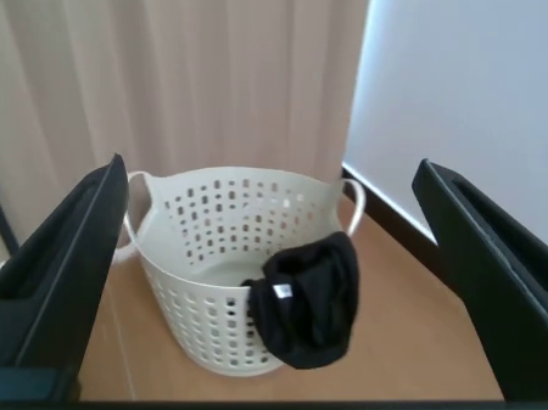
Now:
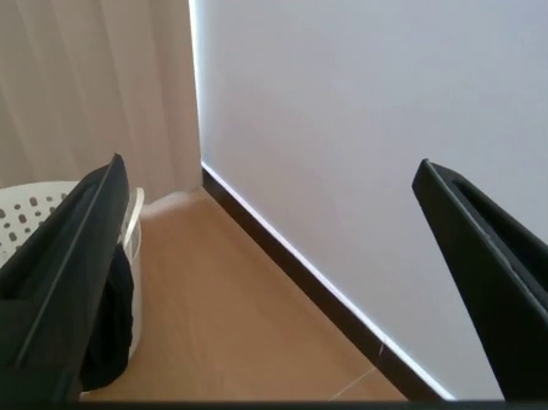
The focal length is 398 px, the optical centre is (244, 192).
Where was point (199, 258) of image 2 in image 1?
hidden
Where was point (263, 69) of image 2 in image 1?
[460, 71]
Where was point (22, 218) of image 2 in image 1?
[205, 199]
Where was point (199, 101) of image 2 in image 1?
[354, 100]
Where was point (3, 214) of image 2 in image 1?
[191, 194]
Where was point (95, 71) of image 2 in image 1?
[273, 64]
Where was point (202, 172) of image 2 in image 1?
[342, 170]
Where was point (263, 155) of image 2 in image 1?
[437, 157]
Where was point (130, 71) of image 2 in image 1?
[302, 66]
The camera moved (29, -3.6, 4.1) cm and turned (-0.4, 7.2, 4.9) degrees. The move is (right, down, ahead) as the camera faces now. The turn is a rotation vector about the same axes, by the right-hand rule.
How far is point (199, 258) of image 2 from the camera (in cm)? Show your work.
In image 1: hidden, so can't triangulate
Estimated depth ≈ 111.5 cm
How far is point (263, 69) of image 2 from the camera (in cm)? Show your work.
In image 1: (460, 71)
Lens distortion: small
With the camera's turn undone = (460, 71) rotated by (0.4, -7.2, -4.9) degrees = (389, 60)
Parallax in x = 389 - 263 = 126 px
Pixels from centre = 389 - 244 = 145 px
Depth = (focal length · move right - pixels from centre · move ahead) / parallax = (398 · 29 - 145 · 4.1) / 126 = (11542 - 594.5) / 126 = 10947.5 / 126 = 86.9 cm
